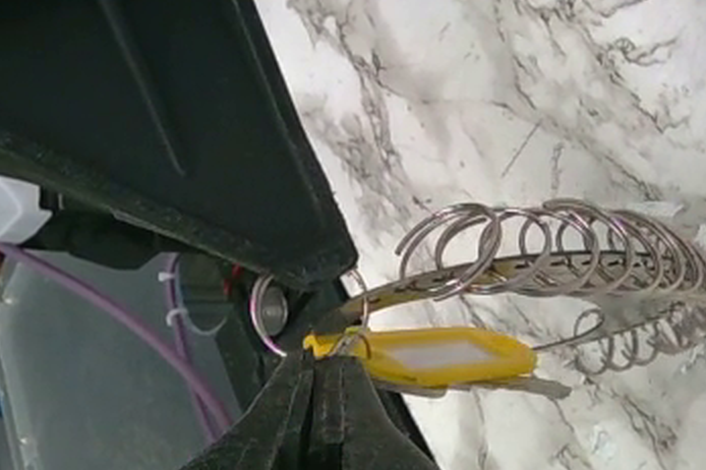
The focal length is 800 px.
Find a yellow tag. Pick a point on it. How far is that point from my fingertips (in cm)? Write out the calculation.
Where the fingertips would meet: pixel (321, 364), depth ≈ 14.9 cm
Yellow tag: pixel (442, 355), depth ≈ 19.4 cm
Forward = object depth − fingertip depth = 19.4 − 14.9 = 4.5 cm
Right of the fingertips ≈ 2.7 cm
Down from the fingertips ≈ 0.3 cm
Distance = √(forward² + right² + down²) = √(4.5² + 2.7² + 0.3²) = 5.3 cm
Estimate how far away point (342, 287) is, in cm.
46.4
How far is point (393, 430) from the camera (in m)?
0.102
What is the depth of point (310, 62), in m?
0.495
